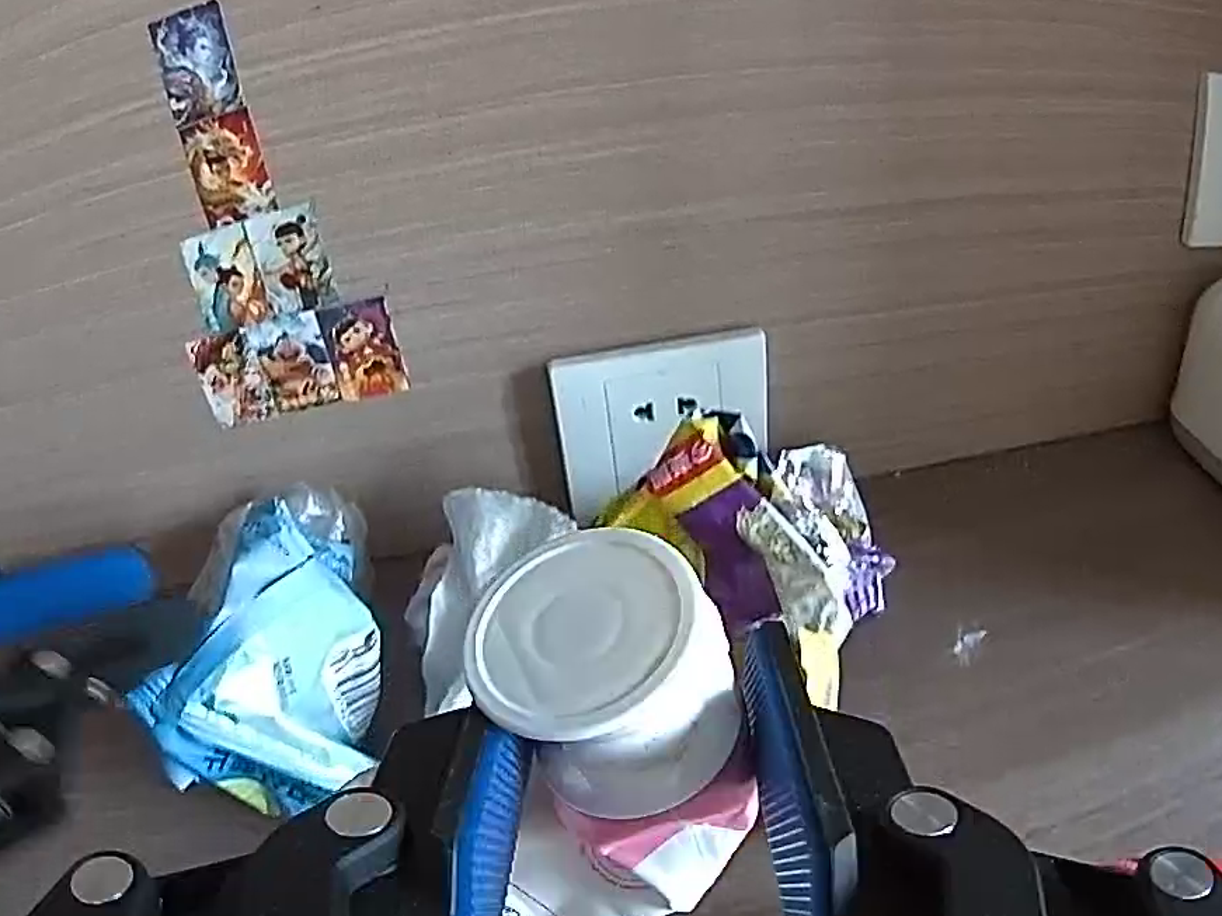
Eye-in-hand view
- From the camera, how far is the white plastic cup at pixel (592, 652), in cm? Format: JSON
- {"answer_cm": 10.0}
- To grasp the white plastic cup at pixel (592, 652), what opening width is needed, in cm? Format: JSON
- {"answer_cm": 2.6}
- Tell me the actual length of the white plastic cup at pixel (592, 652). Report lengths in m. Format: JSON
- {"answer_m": 0.038}
